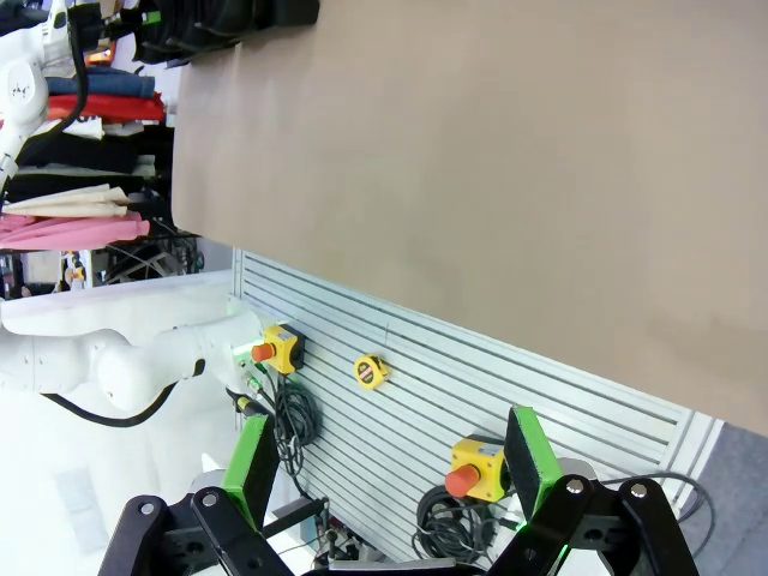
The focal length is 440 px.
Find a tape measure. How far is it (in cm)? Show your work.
Location: (372, 372)
Edge pixels: (361, 357), (379, 384)
Size in pixels = sqrt((379 - 361)^2 + (384 - 357)^2) = 32 px
Real size ≈ 5.7 cm
Distance = focal length * real size / size in pixels = 440 * 5.7 / 32 = 78.4 cm
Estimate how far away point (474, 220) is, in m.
0.44
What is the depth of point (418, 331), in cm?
68.9
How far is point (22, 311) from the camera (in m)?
1.36
